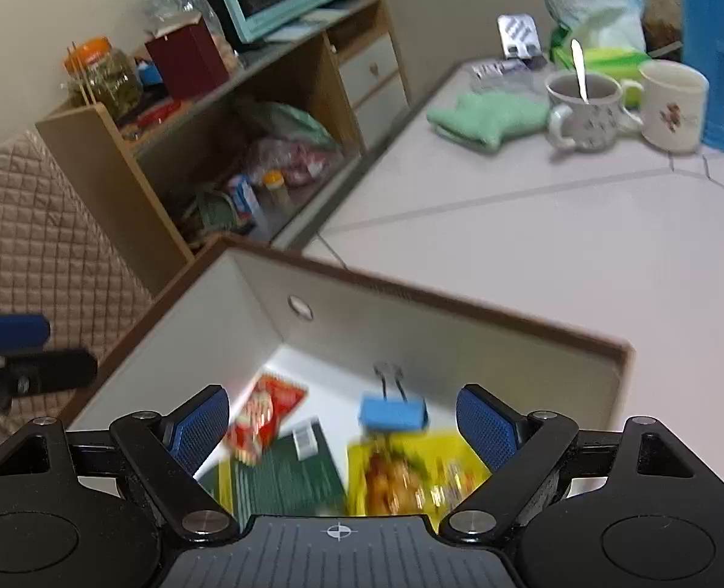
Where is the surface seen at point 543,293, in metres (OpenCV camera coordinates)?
(0.141, 0.000, 0.331)

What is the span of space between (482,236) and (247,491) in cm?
28.1

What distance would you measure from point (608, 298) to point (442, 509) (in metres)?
0.200

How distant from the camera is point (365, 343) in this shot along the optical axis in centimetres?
27.9

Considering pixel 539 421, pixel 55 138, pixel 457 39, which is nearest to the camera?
pixel 539 421

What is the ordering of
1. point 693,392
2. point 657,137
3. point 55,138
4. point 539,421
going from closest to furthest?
point 539,421
point 693,392
point 657,137
point 55,138

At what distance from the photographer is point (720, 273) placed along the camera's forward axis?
29.2 centimetres

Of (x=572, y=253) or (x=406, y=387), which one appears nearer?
(x=406, y=387)

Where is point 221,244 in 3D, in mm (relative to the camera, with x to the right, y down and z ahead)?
(-90, -32, 280)

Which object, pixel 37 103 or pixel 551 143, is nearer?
pixel 551 143

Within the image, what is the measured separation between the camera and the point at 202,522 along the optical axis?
0.058 metres

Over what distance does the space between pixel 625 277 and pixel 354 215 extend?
0.268 m

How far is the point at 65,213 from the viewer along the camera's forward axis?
68.0cm

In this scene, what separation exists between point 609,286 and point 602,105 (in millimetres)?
207

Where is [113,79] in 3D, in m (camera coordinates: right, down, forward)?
(-0.513, -0.450, 0.766)

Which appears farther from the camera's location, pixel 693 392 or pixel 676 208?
pixel 676 208

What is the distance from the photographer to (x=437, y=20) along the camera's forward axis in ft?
3.625

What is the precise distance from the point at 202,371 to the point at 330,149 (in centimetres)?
87.4

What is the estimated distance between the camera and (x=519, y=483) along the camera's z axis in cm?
6.7

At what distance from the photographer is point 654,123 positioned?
0.395 meters

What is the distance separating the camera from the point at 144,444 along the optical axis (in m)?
0.075

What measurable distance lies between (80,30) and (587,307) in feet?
3.624

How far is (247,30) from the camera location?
2.840 ft
